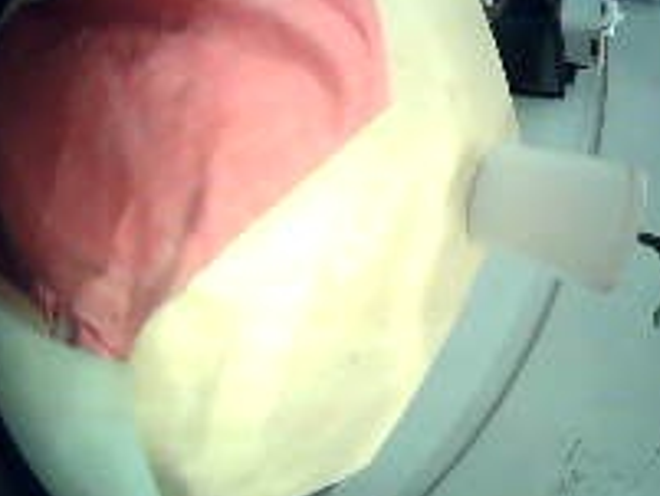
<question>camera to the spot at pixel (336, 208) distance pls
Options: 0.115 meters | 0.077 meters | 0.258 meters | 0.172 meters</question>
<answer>0.172 meters</answer>
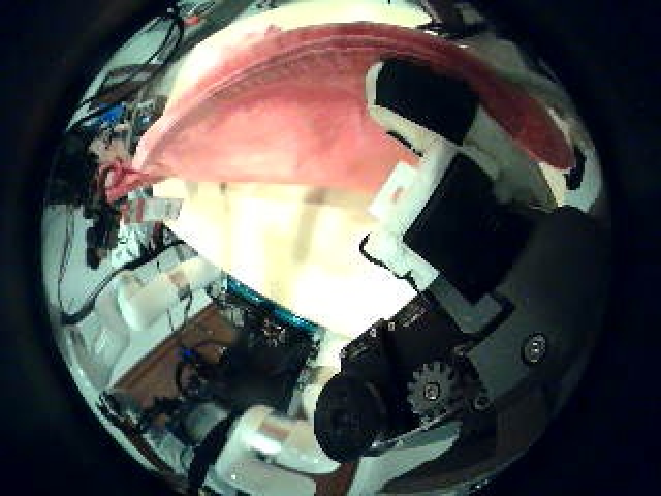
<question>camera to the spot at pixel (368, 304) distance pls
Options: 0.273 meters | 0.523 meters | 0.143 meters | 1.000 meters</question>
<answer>0.273 meters</answer>
